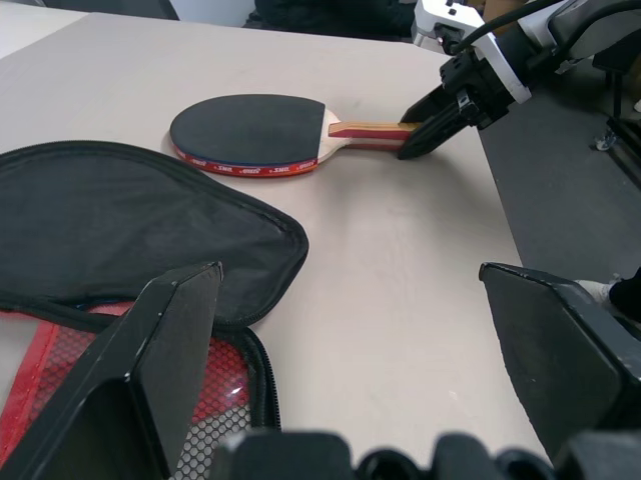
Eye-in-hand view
Q: Figure out whether the spot at (53, 186) or the spot at (182, 113) is nearer the camera.
A: the spot at (53, 186)
Q: How much more depth does the spot at (289, 286) have than the spot at (560, 460)?
A: 0.206 m
Q: Depth estimate for the spot at (166, 159), please.
A: 0.341 m
Q: Between the spot at (182, 113) and the spot at (560, 460), what's the distance?
A: 0.425 m
Q: Check whether the distance from the camera to the spot at (366, 236) is below 0.2 m. Write 1 for yes and 0 for no.
A: 0
Q: What distance is the spot at (10, 262) from the camera at?
A: 0.249 m
